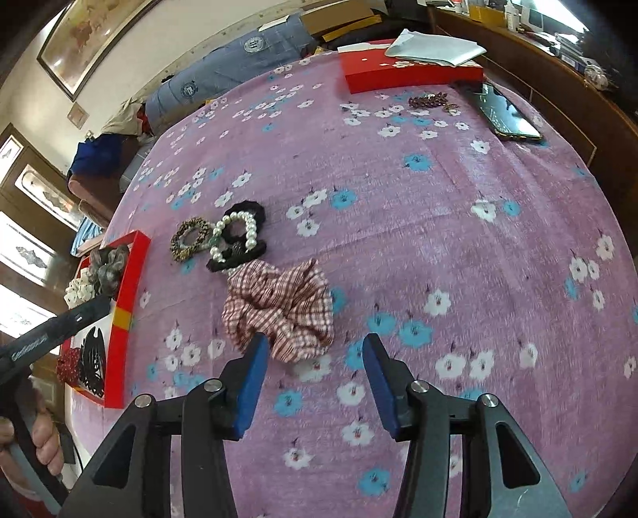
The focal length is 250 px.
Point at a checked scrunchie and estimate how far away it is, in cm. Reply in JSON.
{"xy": [279, 309], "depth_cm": 16.7}
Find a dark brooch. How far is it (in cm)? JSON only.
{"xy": [433, 102], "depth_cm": 24.1}
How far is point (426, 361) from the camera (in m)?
0.15
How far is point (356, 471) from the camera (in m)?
0.13
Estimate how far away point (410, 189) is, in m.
0.20
